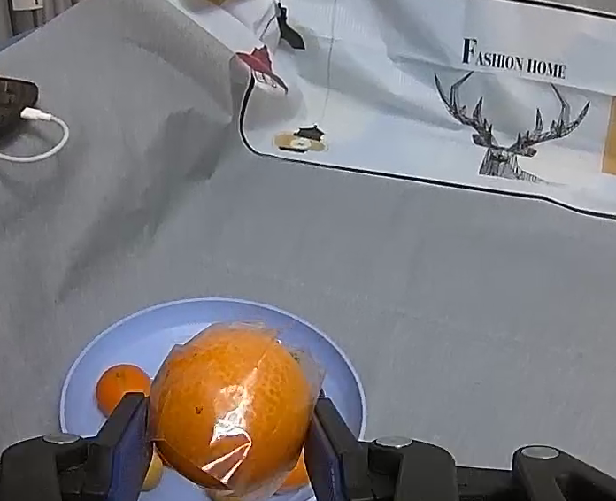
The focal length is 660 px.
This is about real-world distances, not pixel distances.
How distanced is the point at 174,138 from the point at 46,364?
0.251m

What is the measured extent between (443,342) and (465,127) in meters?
0.361

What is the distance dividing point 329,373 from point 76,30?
0.377 m

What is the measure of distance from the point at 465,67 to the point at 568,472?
73.2 centimetres

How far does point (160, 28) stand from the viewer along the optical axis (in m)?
0.600

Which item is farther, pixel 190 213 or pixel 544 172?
pixel 544 172

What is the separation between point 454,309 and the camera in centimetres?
55.5

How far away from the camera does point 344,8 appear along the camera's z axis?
772mm

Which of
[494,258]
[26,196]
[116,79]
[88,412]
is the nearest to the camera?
[88,412]

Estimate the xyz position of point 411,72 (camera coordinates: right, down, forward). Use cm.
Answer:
(12.8, -21.6, 78.4)

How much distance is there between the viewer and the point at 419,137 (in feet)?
2.592

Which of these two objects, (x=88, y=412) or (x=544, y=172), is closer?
(x=88, y=412)

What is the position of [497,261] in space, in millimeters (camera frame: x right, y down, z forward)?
(180, 10, 611)

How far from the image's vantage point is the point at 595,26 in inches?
27.11

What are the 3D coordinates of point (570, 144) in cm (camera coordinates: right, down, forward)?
(32.1, -12.7, 75.7)

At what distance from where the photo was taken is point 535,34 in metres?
0.717

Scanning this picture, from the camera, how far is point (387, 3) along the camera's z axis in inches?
29.75

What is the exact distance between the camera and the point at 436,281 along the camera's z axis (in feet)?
1.922

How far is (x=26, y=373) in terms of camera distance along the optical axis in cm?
42.1

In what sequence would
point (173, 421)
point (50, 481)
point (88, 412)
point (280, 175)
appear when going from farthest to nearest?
point (280, 175) > point (88, 412) > point (173, 421) > point (50, 481)

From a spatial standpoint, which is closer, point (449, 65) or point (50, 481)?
point (50, 481)

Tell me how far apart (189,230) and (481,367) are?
0.959 ft

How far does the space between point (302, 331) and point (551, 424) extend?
20.0 cm
